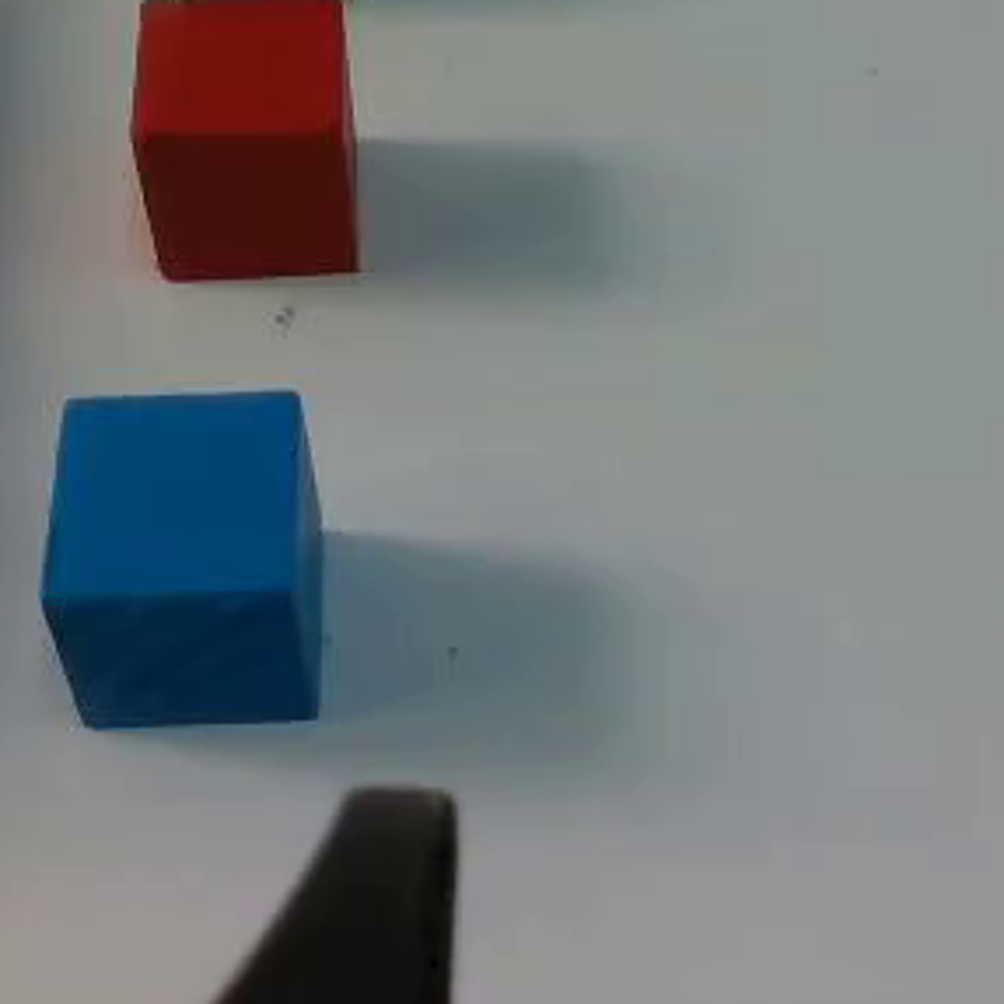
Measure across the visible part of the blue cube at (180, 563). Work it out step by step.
Real size ≈ 6.9 cm
Endpoints: (175, 398), (185, 727)
Size in the image = sqrt((185 - 175)^2 + (727 - 398)^2) = 329 px
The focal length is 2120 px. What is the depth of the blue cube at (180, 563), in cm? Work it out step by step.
Depth = focal length * real size / size in the image = 2120 * 6.9 / 329 = 44.5 cm
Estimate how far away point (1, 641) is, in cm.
46.7
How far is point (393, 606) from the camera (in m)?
0.471
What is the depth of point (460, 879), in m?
0.427
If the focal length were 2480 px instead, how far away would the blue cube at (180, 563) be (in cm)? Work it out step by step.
Depth = focal length * real size / size in the image = 2480 * 6.9 / 329 = 52.0 cm
